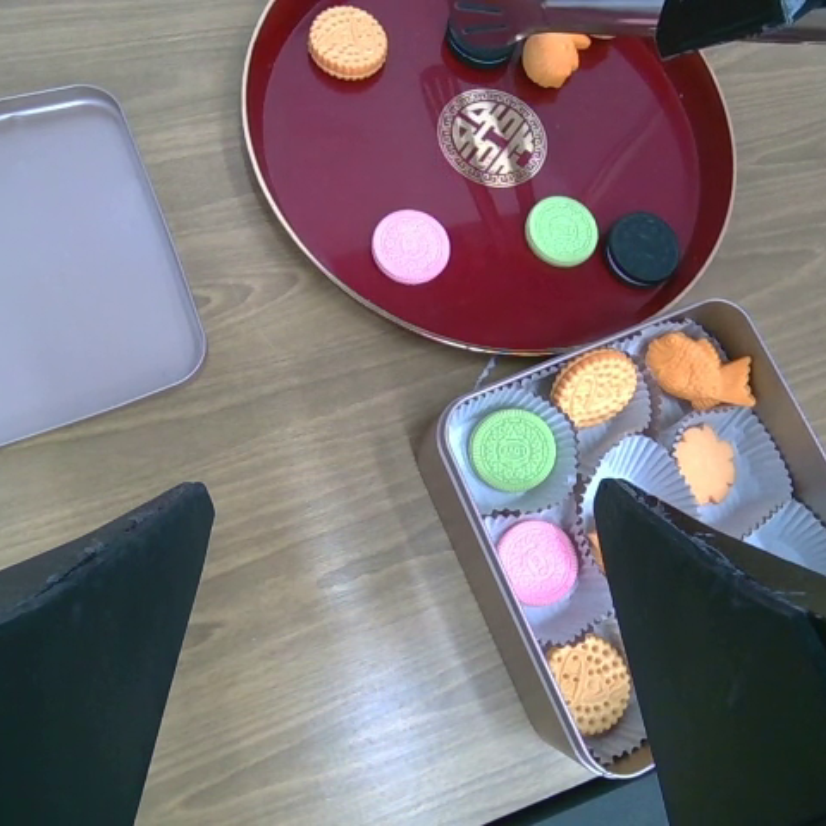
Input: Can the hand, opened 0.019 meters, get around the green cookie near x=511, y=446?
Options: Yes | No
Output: No
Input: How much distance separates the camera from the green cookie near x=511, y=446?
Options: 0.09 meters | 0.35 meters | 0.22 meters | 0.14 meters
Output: 0.35 meters
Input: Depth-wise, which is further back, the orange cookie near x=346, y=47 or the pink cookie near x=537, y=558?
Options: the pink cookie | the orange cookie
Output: the orange cookie
